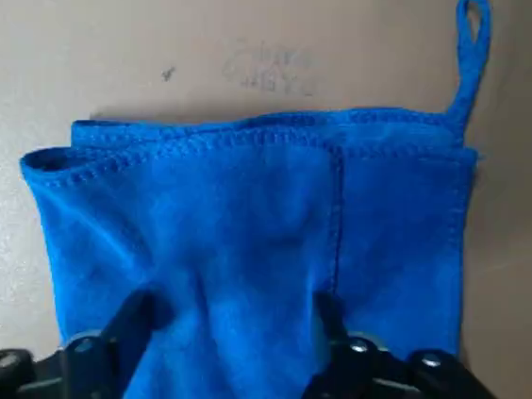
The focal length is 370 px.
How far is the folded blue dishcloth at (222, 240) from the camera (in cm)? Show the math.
True size ≈ 17.4 cm
Opposite edges: (52, 289), (474, 169)
Size in the image = √((474 - 52)² + (289 - 169)²) = 439 px
Depth = focal length · true size / size in the image = 370 · 17.4 / 439 = 14.7 cm
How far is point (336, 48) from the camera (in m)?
0.14
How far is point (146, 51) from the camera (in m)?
0.14
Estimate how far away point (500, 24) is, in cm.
13.9
